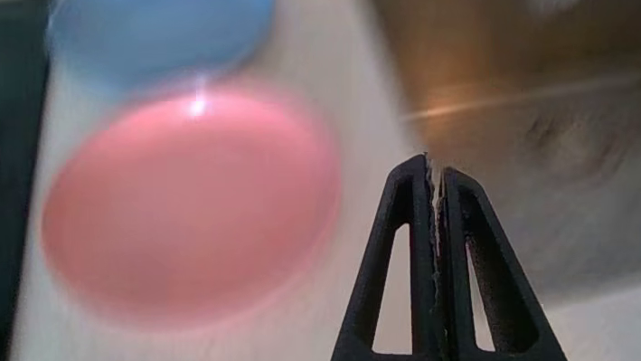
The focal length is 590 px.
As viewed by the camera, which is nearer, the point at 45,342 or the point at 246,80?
the point at 45,342

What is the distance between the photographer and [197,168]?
45.9cm

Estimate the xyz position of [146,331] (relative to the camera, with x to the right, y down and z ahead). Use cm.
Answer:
(-10.8, 9.5, 37.4)

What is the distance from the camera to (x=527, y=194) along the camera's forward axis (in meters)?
0.685

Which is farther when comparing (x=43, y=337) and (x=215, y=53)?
(x=215, y=53)

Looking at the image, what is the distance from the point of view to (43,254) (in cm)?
38.9

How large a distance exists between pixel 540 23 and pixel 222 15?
1.289 feet

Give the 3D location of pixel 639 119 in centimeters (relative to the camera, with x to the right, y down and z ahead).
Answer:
(42.6, -8.1, 74.9)

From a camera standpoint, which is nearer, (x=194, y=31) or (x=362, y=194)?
(x=362, y=194)

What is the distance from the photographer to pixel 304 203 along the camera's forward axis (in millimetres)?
419

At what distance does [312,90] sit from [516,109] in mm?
391

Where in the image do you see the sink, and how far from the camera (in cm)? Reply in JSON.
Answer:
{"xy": [514, 42], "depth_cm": 72.9}

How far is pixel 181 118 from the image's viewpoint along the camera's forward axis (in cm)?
48.0

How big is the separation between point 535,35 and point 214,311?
1.840 feet

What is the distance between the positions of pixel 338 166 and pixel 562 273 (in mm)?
316

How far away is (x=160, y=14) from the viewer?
58.4cm

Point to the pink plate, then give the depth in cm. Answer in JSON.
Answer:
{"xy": [189, 205], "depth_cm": 43.9}

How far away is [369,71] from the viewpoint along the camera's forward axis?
0.512m

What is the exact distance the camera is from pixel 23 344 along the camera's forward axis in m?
0.377
